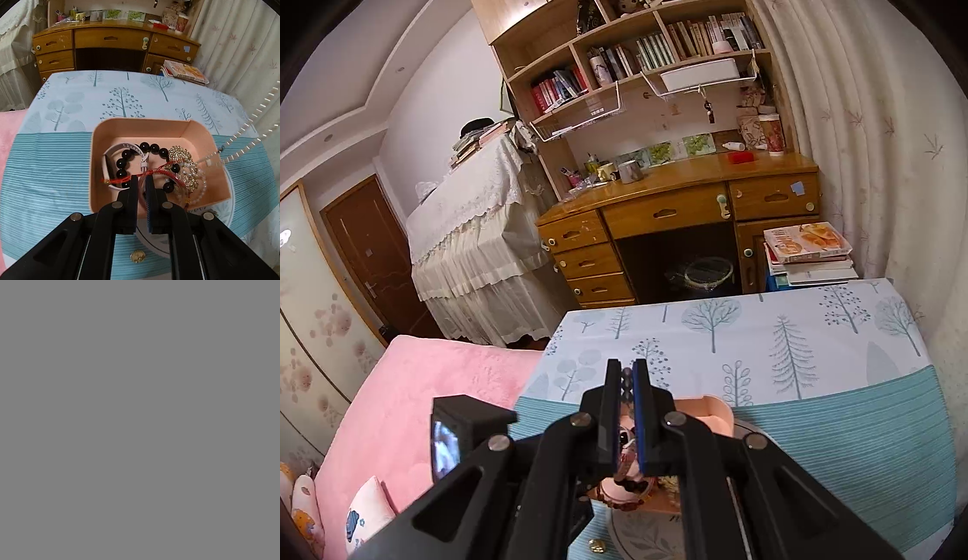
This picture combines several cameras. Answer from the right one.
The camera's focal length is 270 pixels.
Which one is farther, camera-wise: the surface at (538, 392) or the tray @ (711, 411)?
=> surface at (538, 392)
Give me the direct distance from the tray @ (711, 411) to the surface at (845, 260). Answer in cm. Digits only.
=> 63.5
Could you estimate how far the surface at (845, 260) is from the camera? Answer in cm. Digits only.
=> 55.0
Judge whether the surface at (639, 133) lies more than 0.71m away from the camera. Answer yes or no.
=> Yes
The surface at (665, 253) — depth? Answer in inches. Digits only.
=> 54.4
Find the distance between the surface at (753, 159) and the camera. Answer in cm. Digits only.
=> 88.1
